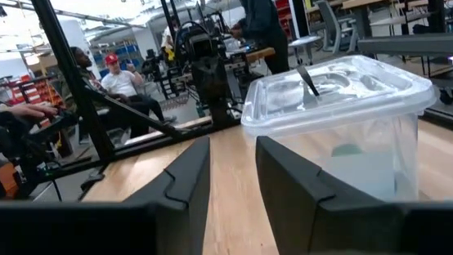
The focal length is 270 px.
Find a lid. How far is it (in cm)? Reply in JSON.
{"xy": [352, 103], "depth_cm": 25.8}
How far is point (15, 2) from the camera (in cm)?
438.6
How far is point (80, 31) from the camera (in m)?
4.726
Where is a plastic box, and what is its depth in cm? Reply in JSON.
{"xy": [347, 127], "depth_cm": 27.1}
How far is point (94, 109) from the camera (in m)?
0.758
